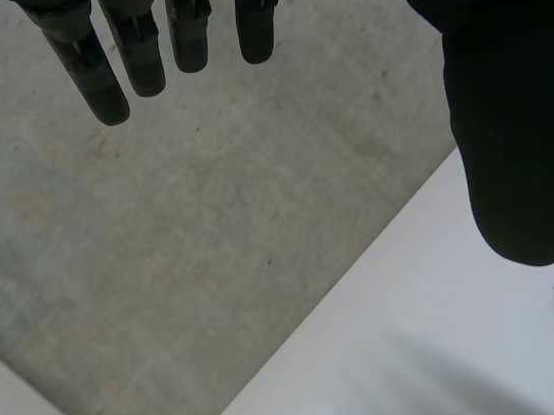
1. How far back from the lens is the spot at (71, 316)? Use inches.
Roughly 22.6 inches
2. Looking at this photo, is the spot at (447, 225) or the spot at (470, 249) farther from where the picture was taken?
The spot at (447, 225)
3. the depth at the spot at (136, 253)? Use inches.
Roughly 23.1 inches
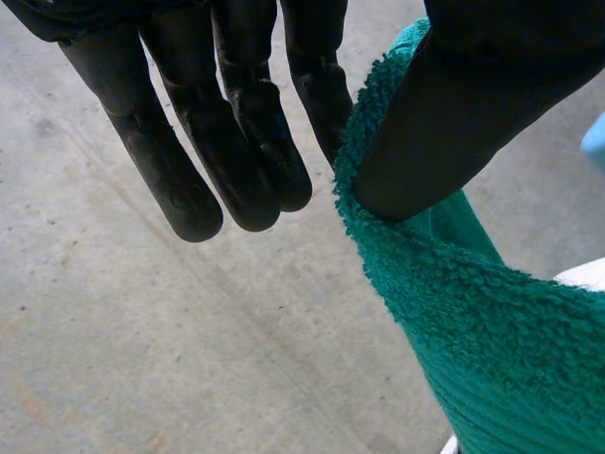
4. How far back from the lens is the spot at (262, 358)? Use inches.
Roughly 29.5 inches
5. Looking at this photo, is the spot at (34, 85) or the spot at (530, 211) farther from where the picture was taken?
The spot at (530, 211)
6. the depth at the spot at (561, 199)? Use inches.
Roughly 44.1 inches
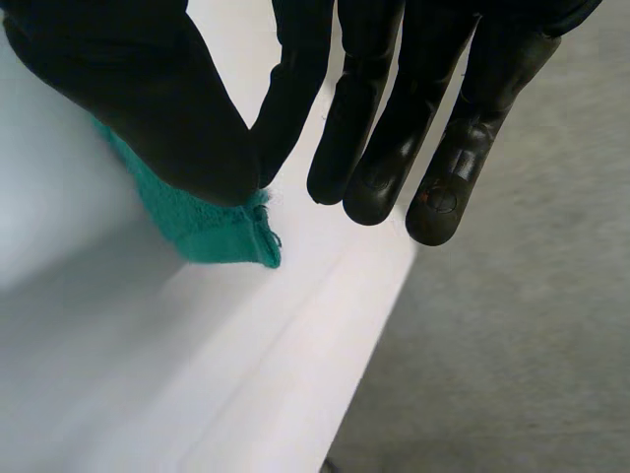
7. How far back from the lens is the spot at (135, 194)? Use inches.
Roughly 13.1 inches
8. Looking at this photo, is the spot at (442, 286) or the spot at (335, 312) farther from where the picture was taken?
The spot at (442, 286)
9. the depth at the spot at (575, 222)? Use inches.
Roughly 26.2 inches
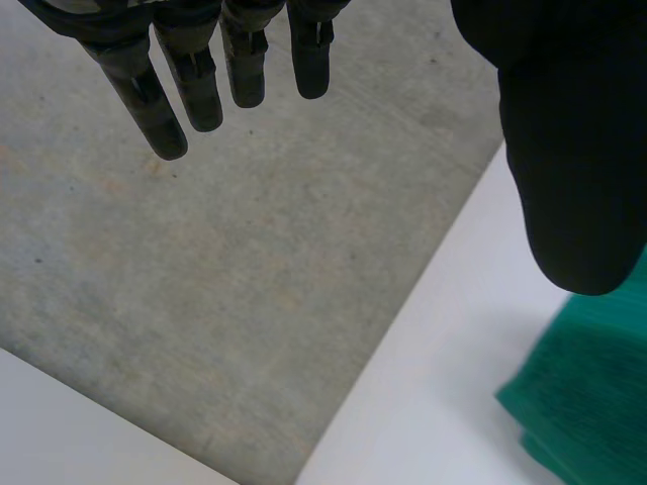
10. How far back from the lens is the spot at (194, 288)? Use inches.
Roughly 22.0 inches
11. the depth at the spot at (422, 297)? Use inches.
Roughly 20.9 inches
